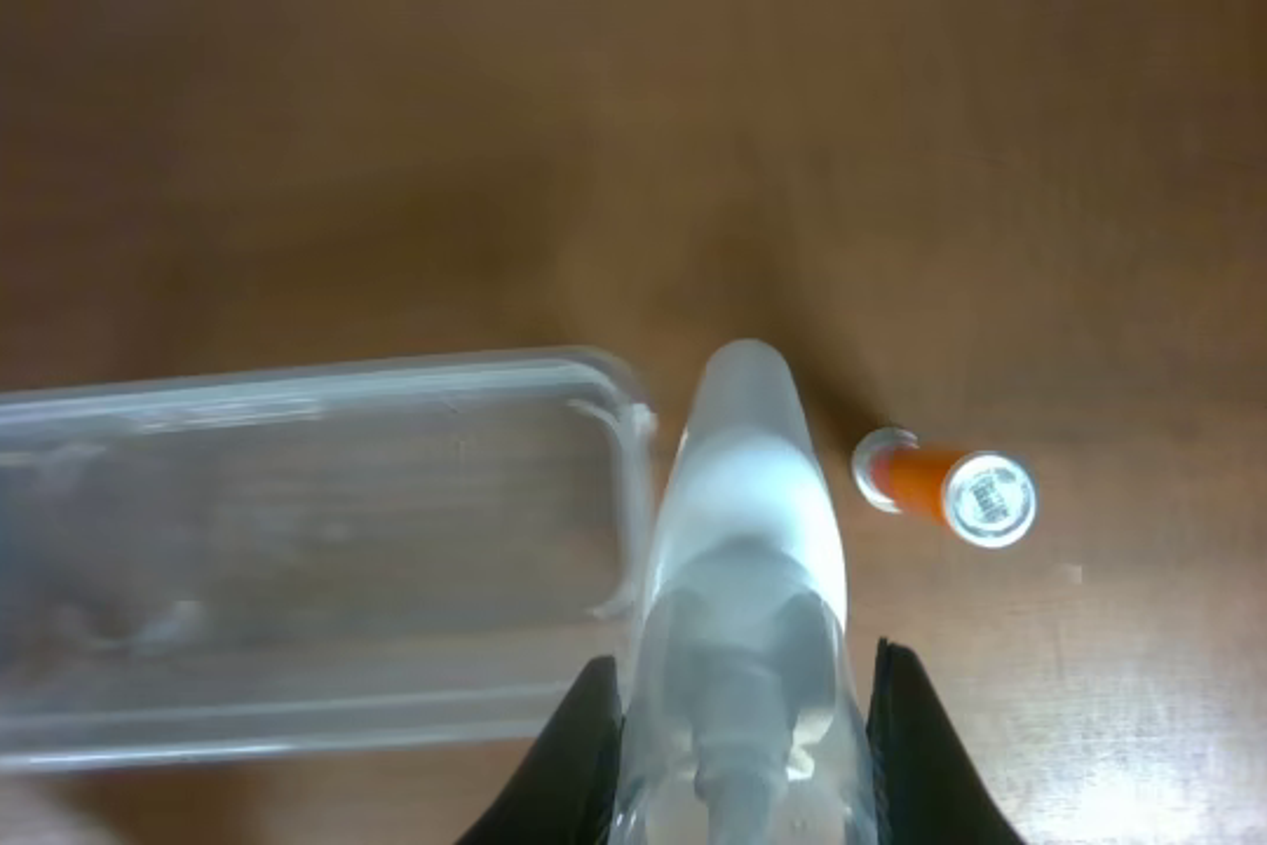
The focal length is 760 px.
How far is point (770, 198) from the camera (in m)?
0.363
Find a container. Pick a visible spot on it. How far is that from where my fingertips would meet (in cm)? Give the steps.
Where the fingertips would meet: at (697, 699), depth ≈ 9.5 cm
Container: at (296, 559), depth ≈ 37.2 cm
Ahead = object depth - fingertip depth = 37.2 - 9.5 = 27.7 cm
Right of the fingertips ≈ -19.8 cm
Down from the fingertips ≈ 3.4 cm
Straight-line distance = sqrt(ahead^2 + right^2 + down^2) = sqrt(27.7^2 + (-19.8)^2 + 3.4^2) = 34.2 cm
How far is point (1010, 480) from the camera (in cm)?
22.5
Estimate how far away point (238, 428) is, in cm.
37.2
